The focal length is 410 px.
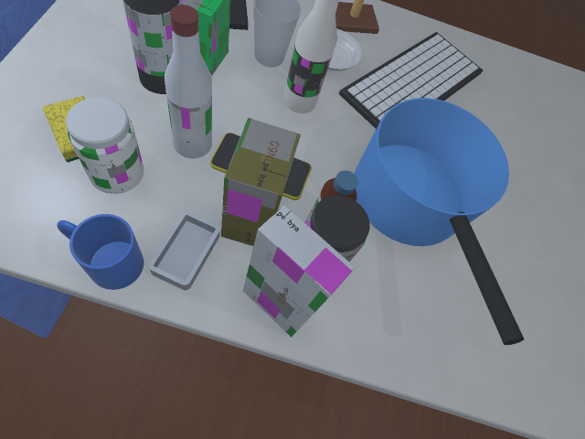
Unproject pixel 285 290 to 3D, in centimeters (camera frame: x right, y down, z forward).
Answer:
(-0.7, 7.5, 43.3)

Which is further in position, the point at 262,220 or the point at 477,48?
the point at 477,48

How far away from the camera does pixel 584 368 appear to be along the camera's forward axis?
23.39 inches

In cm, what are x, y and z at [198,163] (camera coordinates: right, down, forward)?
(-14.6, -8.7, 63.1)

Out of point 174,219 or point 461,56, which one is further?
point 461,56

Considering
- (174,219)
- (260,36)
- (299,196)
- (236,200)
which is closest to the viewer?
(236,200)

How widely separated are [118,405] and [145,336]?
0.667 feet

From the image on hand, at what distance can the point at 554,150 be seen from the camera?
0.79 metres

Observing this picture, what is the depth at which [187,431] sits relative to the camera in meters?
1.18

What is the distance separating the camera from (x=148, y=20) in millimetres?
552

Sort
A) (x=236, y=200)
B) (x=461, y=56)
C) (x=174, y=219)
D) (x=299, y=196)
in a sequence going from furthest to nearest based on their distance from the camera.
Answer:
1. (x=461, y=56)
2. (x=299, y=196)
3. (x=174, y=219)
4. (x=236, y=200)

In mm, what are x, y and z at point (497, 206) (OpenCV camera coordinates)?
(353, -23, 699)

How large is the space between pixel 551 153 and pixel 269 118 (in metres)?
0.55

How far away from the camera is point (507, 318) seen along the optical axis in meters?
0.45

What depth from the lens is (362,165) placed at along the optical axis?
0.62 meters

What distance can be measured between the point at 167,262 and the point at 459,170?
494 mm

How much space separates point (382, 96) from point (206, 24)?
329 millimetres

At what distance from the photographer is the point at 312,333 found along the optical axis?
546 millimetres

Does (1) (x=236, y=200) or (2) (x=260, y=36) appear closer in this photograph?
(1) (x=236, y=200)

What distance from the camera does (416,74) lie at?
78.5 cm

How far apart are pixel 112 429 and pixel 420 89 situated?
3.902 ft

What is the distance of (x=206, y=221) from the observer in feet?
1.85

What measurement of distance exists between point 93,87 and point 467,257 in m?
0.62
